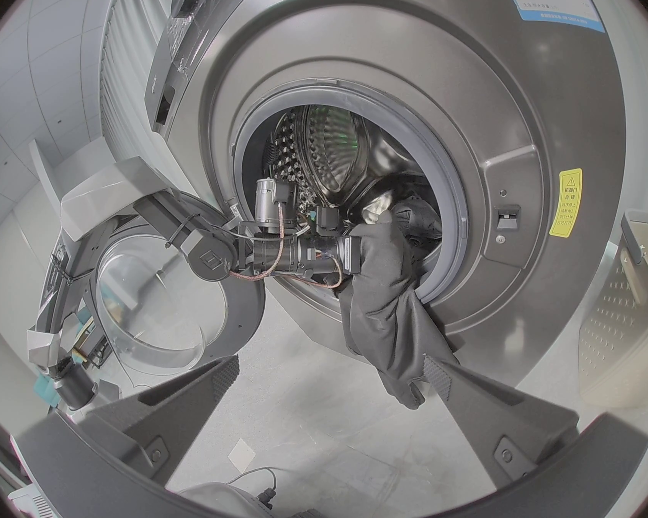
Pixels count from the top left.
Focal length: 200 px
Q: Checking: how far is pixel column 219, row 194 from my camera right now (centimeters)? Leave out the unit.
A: 33.5
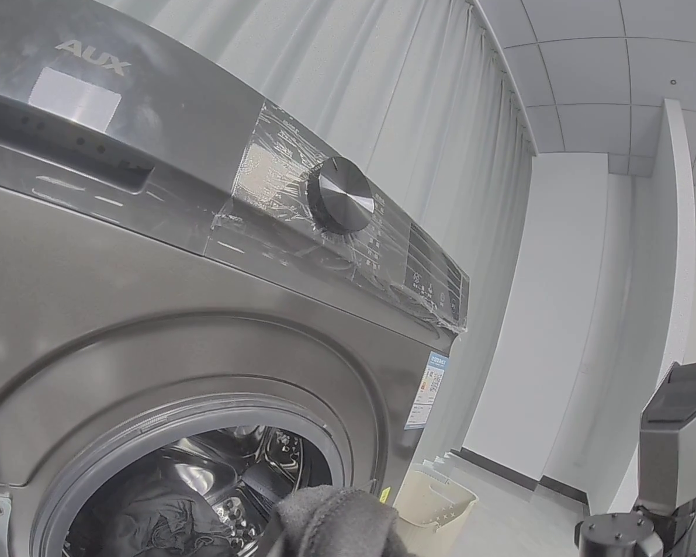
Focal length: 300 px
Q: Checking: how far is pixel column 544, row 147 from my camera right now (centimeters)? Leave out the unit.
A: 263.2
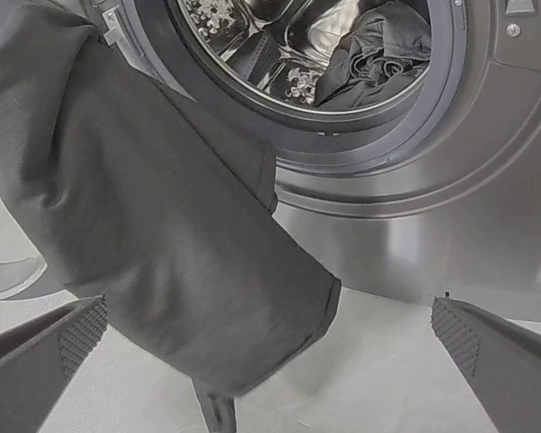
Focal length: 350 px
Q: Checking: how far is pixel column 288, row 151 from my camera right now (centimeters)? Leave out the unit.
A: 39.0
